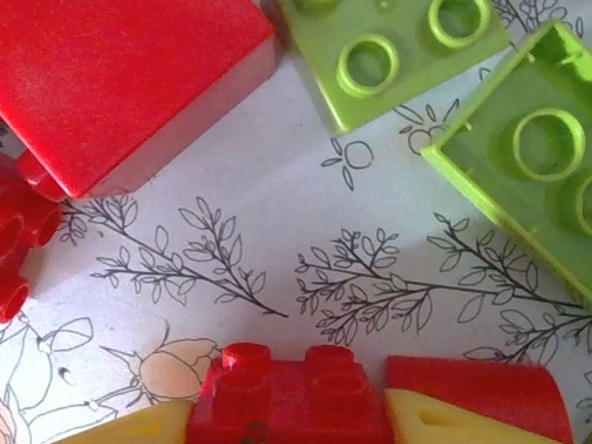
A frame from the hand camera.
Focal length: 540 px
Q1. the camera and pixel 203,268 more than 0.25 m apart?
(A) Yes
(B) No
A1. (B)

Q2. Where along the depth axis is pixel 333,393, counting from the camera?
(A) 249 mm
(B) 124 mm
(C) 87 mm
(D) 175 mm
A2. (C)

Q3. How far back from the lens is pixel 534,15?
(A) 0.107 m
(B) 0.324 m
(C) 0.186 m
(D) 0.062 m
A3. (A)

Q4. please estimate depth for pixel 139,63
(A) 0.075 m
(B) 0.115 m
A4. (A)

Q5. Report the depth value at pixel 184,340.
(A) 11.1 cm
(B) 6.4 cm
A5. (A)

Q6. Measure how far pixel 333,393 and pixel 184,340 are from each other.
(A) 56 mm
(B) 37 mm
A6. (B)

